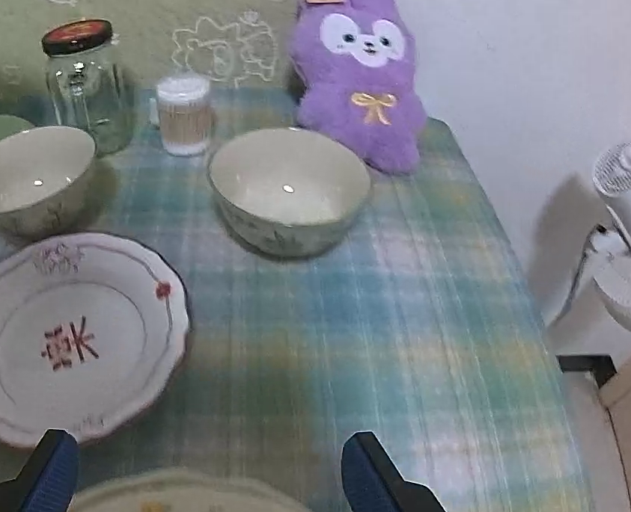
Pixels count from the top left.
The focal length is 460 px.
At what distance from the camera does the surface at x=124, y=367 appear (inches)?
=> 11.1 in.
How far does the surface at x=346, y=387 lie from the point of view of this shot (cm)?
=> It's roughly 30.7 cm from the lens.
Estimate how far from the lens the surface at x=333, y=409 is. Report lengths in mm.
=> Depth: 293 mm.
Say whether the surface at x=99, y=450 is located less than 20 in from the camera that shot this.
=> yes
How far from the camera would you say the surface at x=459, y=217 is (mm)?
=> The depth is 457 mm.
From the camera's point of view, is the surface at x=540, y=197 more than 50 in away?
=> no
